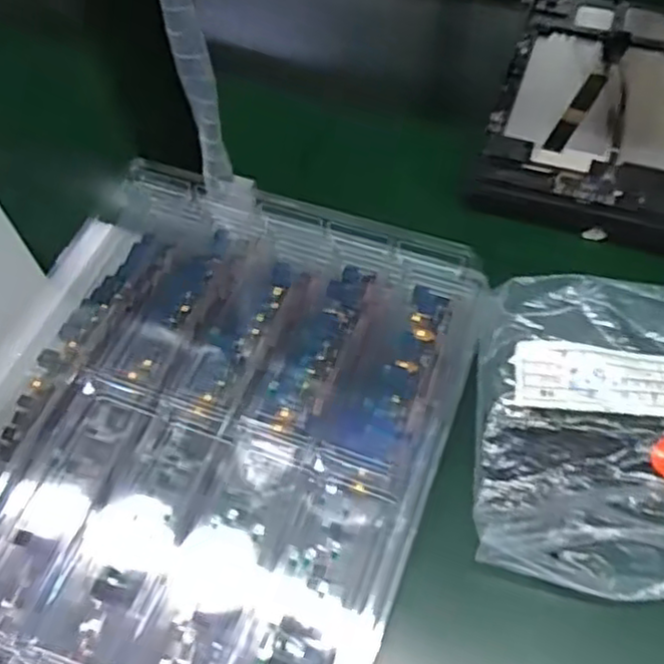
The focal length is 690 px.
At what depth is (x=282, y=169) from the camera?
0.924 meters

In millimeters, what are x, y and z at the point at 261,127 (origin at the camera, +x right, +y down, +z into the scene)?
(-87, -254, 873)

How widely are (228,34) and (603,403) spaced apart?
0.607 metres

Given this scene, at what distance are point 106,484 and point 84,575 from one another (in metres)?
0.041

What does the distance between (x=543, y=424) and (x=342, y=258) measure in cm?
14.2

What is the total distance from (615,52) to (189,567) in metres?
0.475

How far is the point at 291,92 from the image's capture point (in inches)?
34.14

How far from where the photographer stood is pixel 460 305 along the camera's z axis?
380mm

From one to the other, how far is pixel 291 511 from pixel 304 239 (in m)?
0.157

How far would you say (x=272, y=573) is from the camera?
30.3 cm

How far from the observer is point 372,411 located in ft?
1.159

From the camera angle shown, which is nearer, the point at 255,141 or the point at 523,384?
the point at 523,384

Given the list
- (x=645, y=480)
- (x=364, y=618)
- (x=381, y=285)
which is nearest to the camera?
(x=364, y=618)

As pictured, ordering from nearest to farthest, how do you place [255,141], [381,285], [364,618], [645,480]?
[364,618] < [645,480] < [381,285] < [255,141]

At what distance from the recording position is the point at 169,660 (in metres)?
0.306

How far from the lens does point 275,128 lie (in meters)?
0.888

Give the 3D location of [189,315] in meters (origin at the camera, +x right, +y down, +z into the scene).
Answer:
(-0.078, -0.009, 0.386)

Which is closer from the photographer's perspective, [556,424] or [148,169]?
[556,424]

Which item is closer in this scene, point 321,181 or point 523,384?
point 523,384

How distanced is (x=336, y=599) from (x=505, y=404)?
134mm

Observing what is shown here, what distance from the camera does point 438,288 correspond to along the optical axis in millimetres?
383

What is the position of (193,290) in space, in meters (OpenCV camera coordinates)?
(-0.078, -0.023, 0.394)

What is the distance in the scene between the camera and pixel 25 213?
1.092 metres
